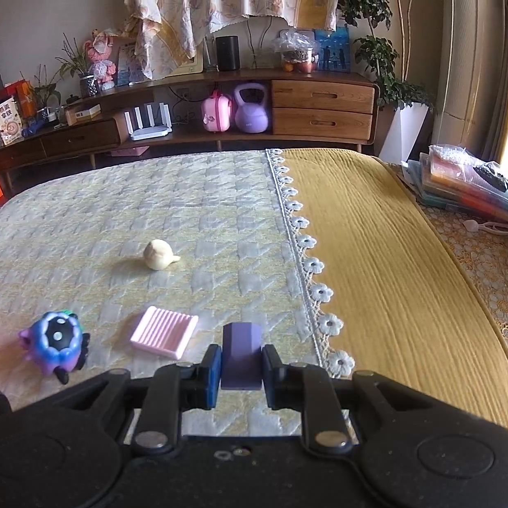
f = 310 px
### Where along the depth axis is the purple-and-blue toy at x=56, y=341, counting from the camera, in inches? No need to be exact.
about 8in

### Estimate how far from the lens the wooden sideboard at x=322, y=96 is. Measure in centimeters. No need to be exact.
about 123cm

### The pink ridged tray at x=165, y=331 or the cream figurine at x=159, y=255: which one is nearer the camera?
the pink ridged tray

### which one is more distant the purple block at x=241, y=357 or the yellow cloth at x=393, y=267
the yellow cloth

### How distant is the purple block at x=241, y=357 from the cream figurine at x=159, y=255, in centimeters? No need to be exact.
about 18cm

